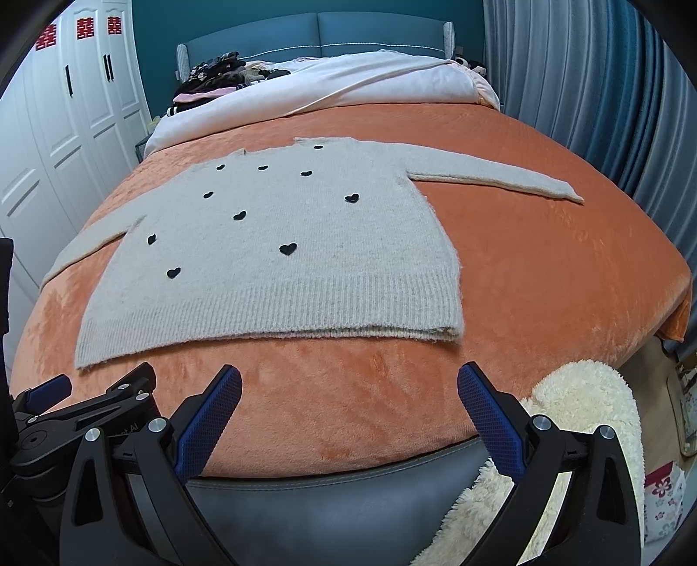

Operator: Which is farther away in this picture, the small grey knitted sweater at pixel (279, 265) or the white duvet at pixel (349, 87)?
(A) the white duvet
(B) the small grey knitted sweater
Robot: A
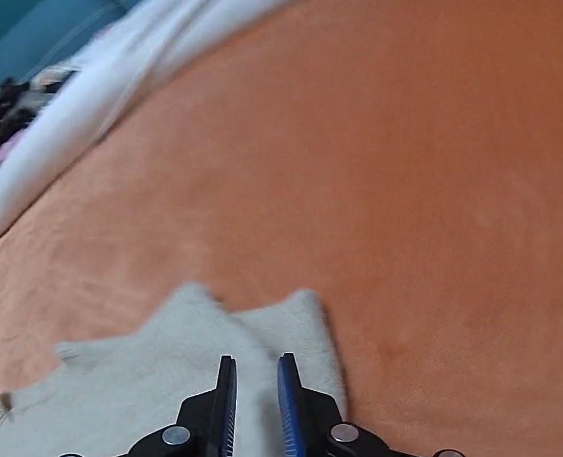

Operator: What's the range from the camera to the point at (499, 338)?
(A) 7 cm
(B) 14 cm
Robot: B
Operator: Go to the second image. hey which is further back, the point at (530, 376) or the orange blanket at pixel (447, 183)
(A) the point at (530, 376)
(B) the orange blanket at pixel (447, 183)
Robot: B
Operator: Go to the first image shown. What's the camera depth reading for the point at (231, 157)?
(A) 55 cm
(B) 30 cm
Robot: A
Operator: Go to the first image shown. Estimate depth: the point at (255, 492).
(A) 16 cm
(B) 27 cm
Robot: A
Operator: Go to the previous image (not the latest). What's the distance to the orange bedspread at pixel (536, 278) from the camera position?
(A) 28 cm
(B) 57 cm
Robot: A
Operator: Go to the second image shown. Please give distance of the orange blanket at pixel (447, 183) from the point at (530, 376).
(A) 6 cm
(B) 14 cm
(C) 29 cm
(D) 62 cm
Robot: B
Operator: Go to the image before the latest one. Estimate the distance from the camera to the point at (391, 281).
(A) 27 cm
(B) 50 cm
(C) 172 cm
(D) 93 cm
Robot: A
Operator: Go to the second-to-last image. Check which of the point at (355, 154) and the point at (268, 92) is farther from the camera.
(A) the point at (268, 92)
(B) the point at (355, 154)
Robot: A
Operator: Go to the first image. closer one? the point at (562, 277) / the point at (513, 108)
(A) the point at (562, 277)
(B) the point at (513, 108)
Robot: A
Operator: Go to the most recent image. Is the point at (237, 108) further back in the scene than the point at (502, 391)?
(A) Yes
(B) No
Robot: A
